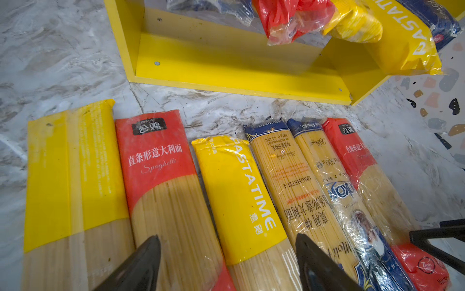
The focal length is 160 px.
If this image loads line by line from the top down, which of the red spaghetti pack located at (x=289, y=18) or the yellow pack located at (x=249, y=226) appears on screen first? the red spaghetti pack
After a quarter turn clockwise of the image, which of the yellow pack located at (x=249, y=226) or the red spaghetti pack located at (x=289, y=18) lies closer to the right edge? the red spaghetti pack
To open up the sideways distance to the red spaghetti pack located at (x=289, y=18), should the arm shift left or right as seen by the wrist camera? left
